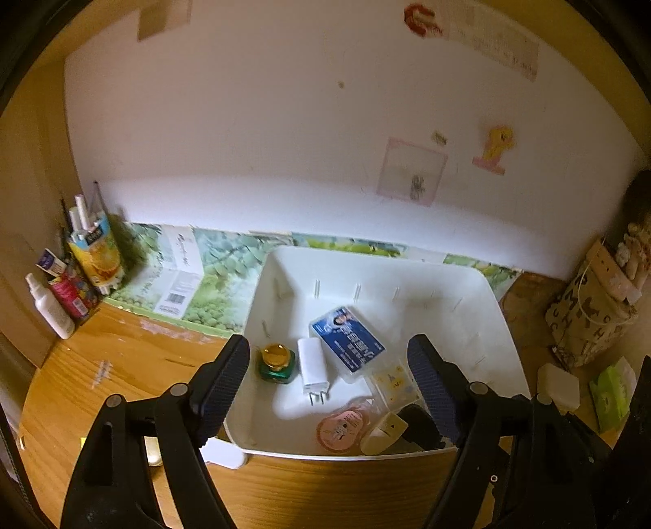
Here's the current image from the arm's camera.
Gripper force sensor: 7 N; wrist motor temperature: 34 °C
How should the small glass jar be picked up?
Grip it gently around its sides and keep it upright, as glass can break.
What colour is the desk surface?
Orange-brown wood
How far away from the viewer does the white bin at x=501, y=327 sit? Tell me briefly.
Maybe 25.7 centimeters.
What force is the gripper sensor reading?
7 N
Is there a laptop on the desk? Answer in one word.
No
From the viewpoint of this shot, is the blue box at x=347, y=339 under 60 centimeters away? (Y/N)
Y
